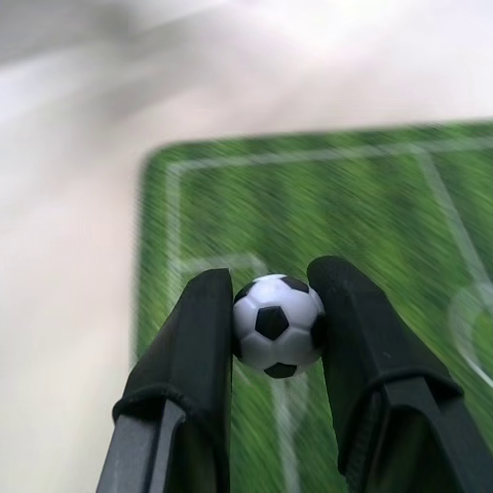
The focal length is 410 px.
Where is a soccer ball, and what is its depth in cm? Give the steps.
Pixel: (274, 325)
Edges: (277, 274), (277, 378)
Size in the image = 378 - 274 = 104 px
True size ≈ 2.2 cm
Distance = focal length × true size / size in the image = 410 × 2.2 / 104 = 8.7 cm
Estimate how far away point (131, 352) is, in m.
0.131
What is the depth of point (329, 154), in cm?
18.0
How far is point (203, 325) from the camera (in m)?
0.072
